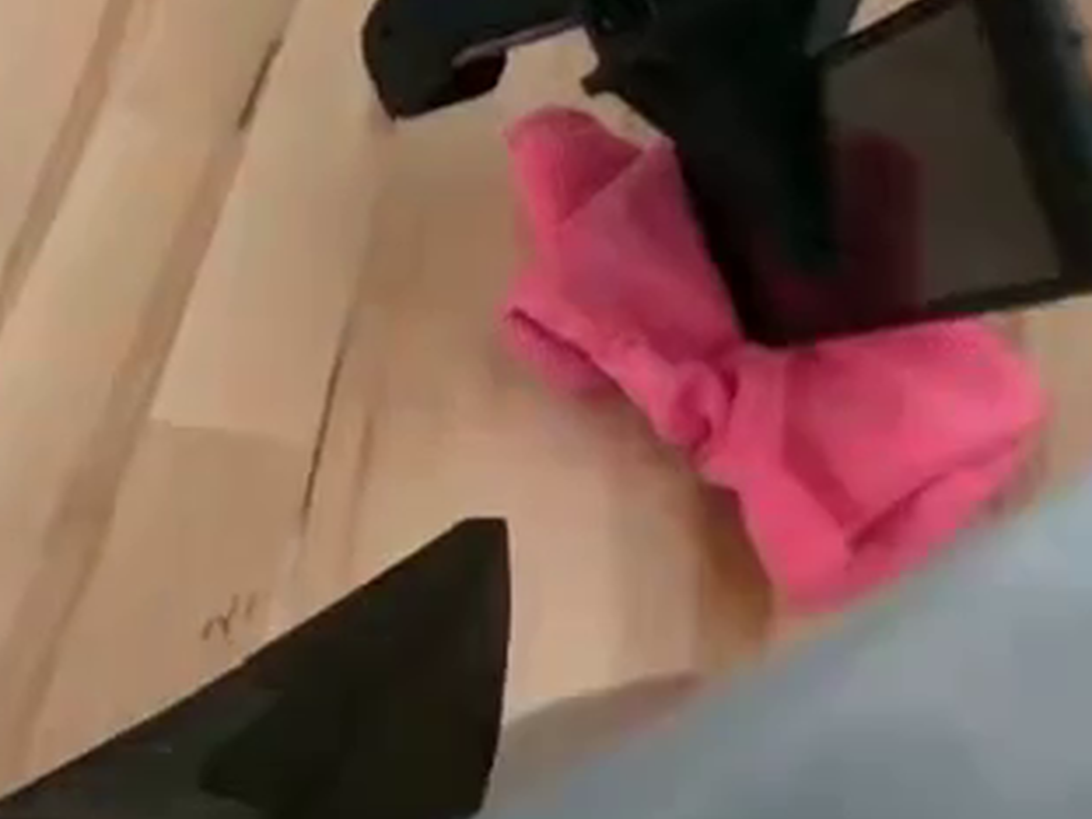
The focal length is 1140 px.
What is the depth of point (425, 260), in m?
0.356
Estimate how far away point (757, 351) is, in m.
0.343
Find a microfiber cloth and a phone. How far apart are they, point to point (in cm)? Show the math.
Microfiber cloth: at (859, 432), depth ≈ 33.5 cm
Phone: at (981, 218), depth ≈ 25.8 cm
Gap across the image ≈ 5.4 cm
Depth gap = 33.5 − 25.8 = 7.7 cm
Total distance = √(gap across the image² + depth gap²) = √(5.4² + 7.7²) = 9.4 cm
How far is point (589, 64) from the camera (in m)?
0.413
